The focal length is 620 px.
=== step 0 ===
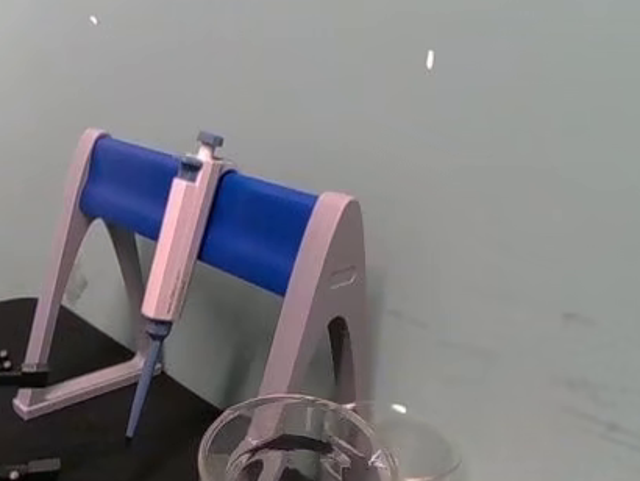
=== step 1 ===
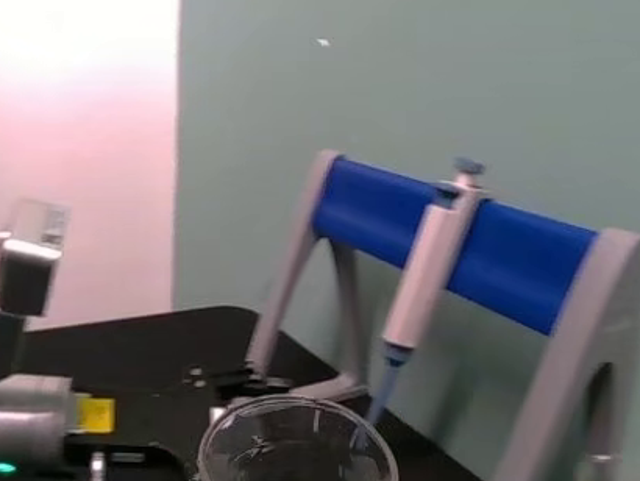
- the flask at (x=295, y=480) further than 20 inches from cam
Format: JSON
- {"estimate": false}
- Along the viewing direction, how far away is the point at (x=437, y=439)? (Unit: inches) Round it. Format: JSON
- {"estimate_in": 24}
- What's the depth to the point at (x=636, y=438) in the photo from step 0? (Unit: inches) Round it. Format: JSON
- {"estimate_in": 15}
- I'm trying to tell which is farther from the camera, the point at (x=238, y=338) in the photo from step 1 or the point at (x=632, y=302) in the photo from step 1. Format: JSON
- {"estimate": "point at (x=238, y=338) in the photo from step 1"}
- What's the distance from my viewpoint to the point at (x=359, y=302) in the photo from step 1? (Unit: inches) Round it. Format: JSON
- {"estimate_in": 26}
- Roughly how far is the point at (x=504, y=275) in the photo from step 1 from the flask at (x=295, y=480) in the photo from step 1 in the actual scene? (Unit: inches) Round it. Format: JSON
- {"estimate_in": 11}
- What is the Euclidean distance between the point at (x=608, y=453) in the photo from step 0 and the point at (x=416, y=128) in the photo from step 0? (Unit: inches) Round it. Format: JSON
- {"estimate_in": 10}
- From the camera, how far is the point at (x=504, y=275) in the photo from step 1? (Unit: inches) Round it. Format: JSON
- {"estimate_in": 17}
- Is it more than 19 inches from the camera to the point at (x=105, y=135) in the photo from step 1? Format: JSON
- {"estimate": true}
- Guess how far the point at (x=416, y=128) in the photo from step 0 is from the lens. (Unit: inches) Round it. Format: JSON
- {"estimate_in": 18}
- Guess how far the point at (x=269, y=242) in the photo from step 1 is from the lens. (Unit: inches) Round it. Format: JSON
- {"estimate_in": 34}
